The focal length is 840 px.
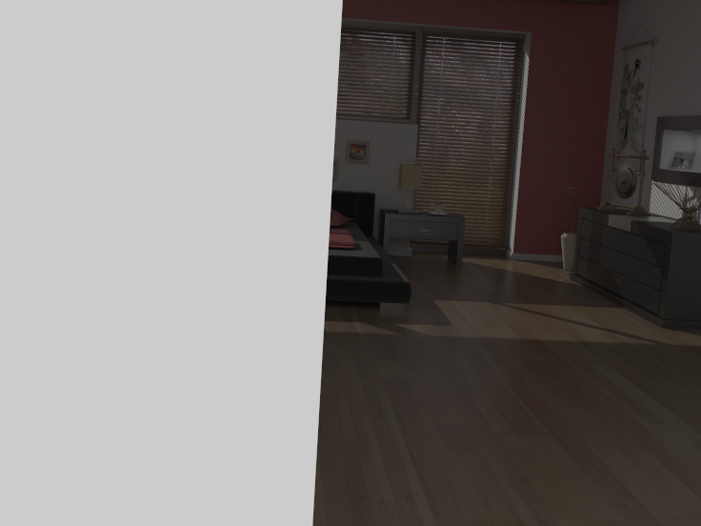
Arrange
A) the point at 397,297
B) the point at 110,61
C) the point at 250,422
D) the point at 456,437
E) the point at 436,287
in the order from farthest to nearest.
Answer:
the point at 436,287 → the point at 397,297 → the point at 456,437 → the point at 250,422 → the point at 110,61

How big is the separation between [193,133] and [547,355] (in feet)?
11.3

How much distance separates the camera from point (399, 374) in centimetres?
390

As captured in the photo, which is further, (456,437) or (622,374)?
(622,374)

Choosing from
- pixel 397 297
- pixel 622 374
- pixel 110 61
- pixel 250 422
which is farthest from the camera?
pixel 397 297

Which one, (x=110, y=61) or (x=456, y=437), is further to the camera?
(x=456, y=437)

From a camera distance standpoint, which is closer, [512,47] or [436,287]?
[436,287]

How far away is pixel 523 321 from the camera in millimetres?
5219

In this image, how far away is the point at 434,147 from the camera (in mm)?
7878

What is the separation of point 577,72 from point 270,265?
275 inches

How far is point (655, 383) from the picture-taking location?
4008 millimetres

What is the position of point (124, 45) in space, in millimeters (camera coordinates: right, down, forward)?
(-335, -322, 1248)

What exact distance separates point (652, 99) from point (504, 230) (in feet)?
6.21

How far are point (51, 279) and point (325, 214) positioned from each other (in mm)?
426

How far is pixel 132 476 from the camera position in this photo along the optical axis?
1354 mm

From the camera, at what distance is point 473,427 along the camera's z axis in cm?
326

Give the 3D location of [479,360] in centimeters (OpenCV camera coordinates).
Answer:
(65, 49, 424)

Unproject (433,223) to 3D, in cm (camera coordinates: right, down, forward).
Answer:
(72, -34, 727)

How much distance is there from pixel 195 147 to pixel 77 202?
196 millimetres

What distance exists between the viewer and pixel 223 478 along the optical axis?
136 cm

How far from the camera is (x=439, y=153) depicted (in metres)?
7.91

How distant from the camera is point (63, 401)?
4.35ft

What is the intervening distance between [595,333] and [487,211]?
316 centimetres
